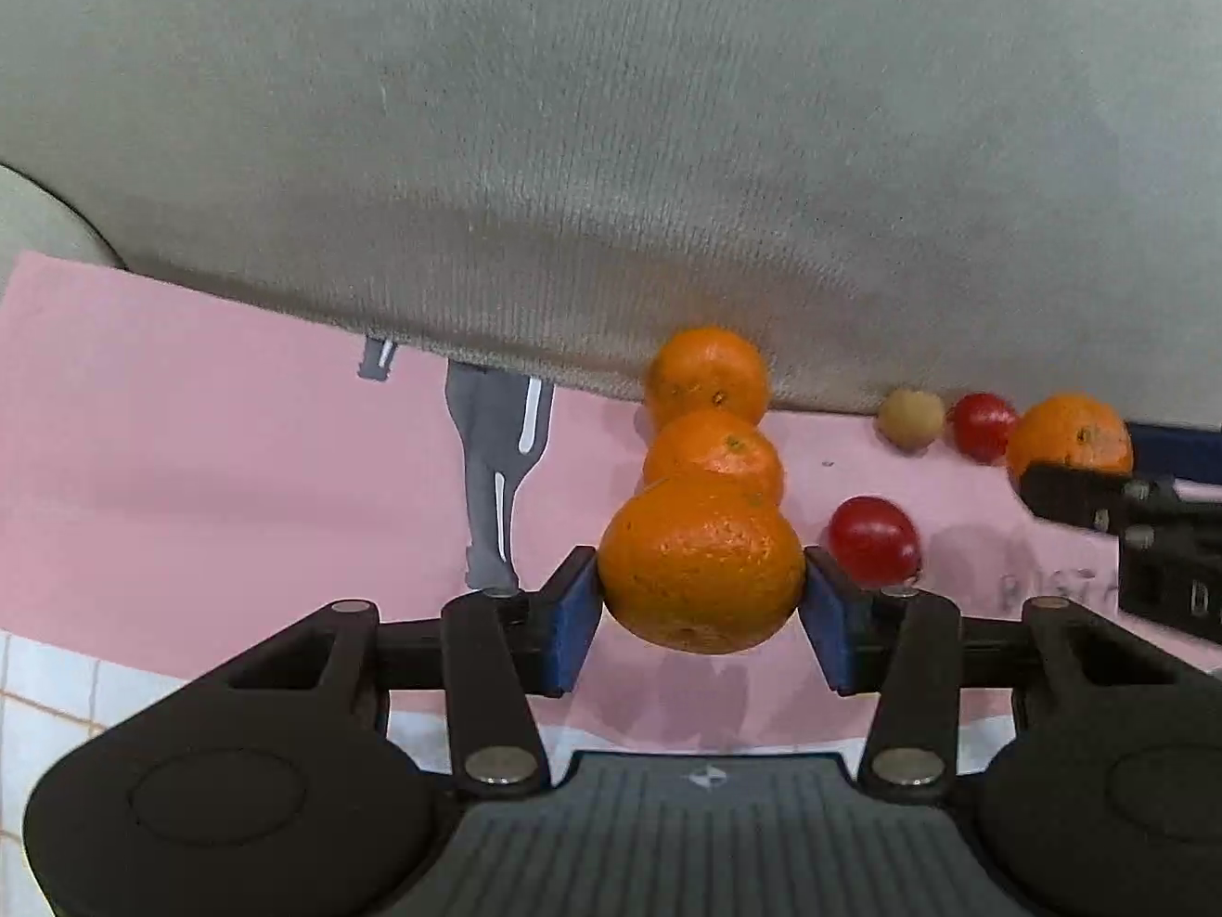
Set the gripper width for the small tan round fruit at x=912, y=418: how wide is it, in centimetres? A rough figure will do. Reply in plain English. The width across the small tan round fruit at x=912, y=418 works out to 3 centimetres.
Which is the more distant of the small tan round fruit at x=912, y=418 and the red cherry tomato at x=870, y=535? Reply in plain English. Of the small tan round fruit at x=912, y=418 and the red cherry tomato at x=870, y=535, the one with the larger depth is the small tan round fruit.
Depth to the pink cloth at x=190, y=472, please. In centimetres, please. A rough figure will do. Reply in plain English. The pink cloth at x=190, y=472 has a depth from the camera of 17 centimetres.
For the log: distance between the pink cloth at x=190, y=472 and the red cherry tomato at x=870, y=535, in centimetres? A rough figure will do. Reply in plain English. As the crow flies, the pink cloth at x=190, y=472 to the red cherry tomato at x=870, y=535 is 22 centimetres.
